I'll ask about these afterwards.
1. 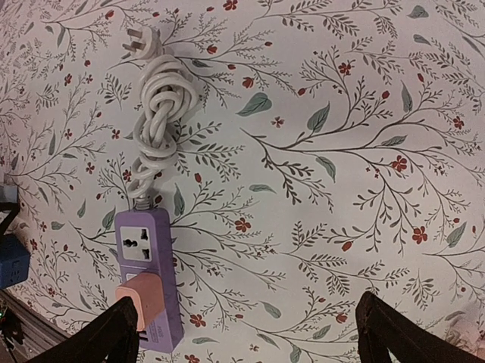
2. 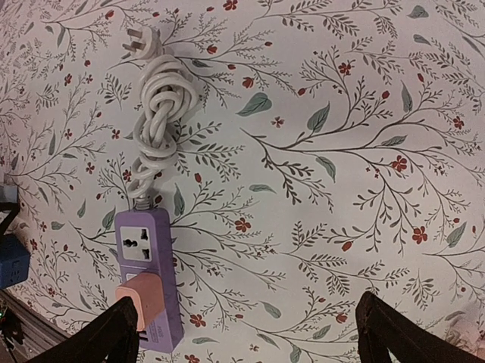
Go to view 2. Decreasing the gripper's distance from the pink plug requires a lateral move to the left.
